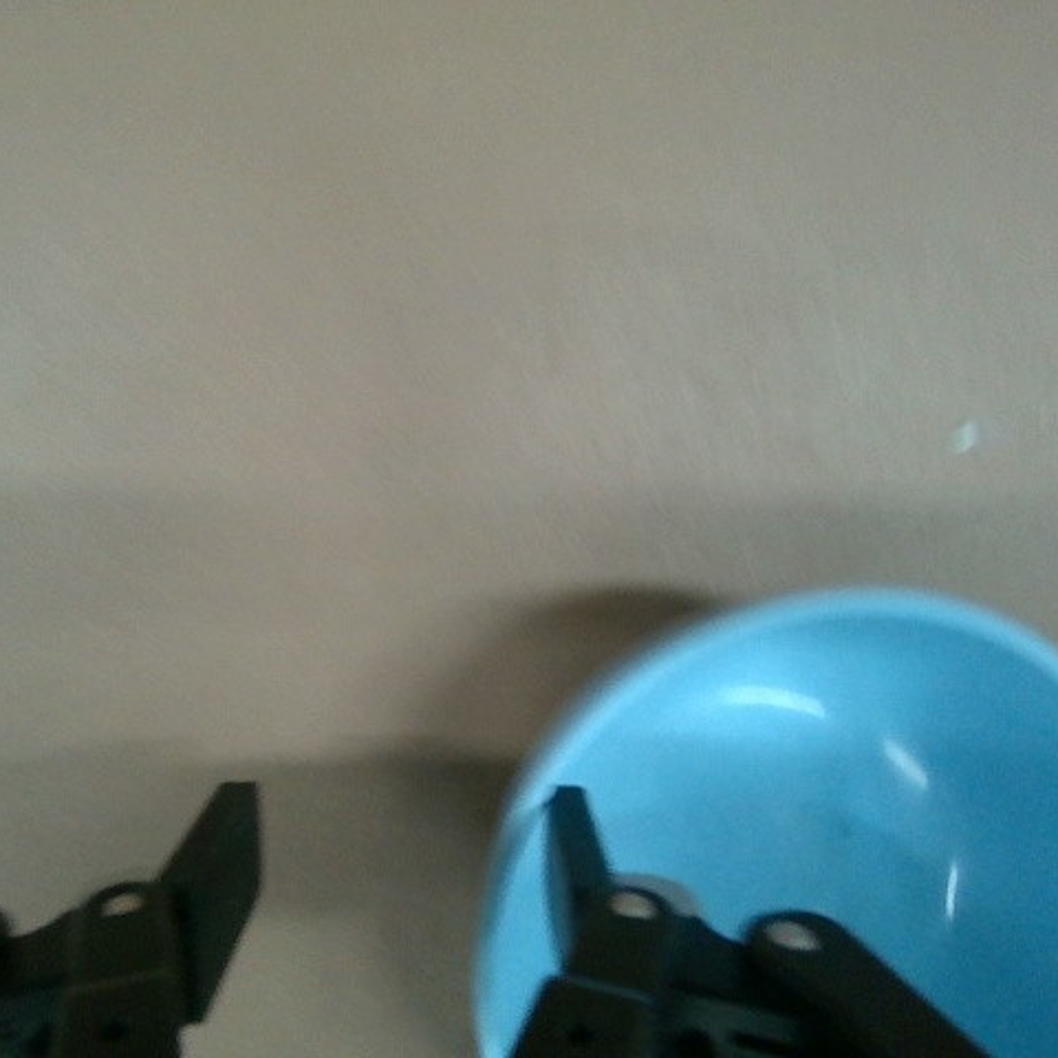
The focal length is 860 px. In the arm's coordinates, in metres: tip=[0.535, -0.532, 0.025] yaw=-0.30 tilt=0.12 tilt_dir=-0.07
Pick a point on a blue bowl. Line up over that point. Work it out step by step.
Blue bowl: at (889, 761)
Where the gripper would land: (392, 804)
Error right in the picture ≈ 0.113 m
Error up in the picture ≈ 0.008 m
Picture right, in the arm's axes = (cos(yaw), sin(yaw)) = (cos(-0.30), sin(-0.30)) = (0.955, -0.296)
Picture up, in the arm's axes = (-sin(yaw), cos(yaw)) = (0.296, 0.955)
Move = error right × picture right + error up × picture up = 0.113 × (0.955, -0.296) + 0.008 × (0.296, 0.955) = (0.110, -0.026) m
Target = tip + move = (0.535, -0.532) + (0.110, -0.026) = (0.645, -0.558) m
Length of the move = √(0.110² + (-0.026)²) = 0.113 m
Already lined up (within 0.02 m)? 0.113 ≥ 0.02, so no
